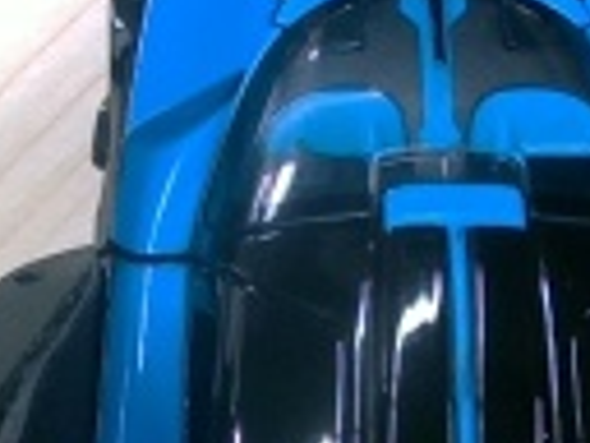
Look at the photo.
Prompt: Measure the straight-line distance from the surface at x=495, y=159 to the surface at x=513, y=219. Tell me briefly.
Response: The estimated distance from the surface at x=513, y=219 to the surface at x=495, y=159 is 0.9 centimeters.

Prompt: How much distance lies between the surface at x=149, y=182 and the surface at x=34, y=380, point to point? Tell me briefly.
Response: The 3D distance between the surface at x=149, y=182 and the surface at x=34, y=380 comes to 2.2 centimeters.

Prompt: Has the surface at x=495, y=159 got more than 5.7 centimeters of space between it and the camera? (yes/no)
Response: Yes.

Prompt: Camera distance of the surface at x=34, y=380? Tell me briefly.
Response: The distance between the lens and the surface at x=34, y=380 is 7.1 centimeters.

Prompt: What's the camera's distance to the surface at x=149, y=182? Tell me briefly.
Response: The z-distance from the camera to the surface at x=149, y=182 is 8.5 centimeters.

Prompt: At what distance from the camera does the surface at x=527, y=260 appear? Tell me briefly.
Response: The distance between the lens and the surface at x=527, y=260 is 7.5 centimeters.

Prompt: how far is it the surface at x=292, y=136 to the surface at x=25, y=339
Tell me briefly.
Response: Measured in 3D, the distance from the surface at x=292, y=136 to the surface at x=25, y=339 is 2.8 centimeters.

